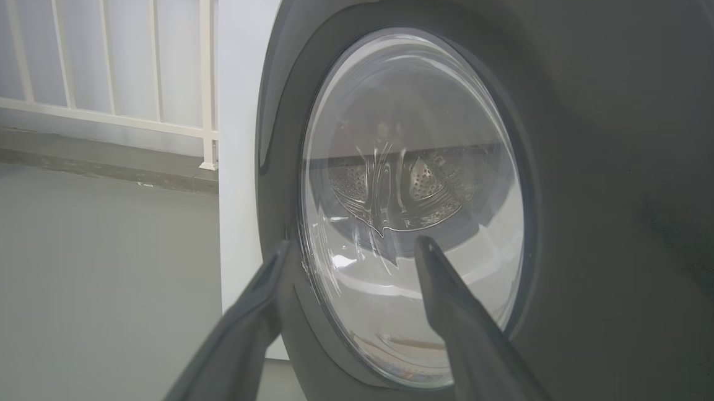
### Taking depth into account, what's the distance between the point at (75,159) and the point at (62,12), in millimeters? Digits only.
510

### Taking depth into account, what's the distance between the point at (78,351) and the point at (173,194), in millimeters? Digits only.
682

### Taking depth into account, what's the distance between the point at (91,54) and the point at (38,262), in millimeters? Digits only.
744

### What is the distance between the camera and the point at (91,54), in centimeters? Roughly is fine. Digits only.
103

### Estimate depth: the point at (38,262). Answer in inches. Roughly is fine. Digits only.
29

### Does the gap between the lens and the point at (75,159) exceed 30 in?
yep

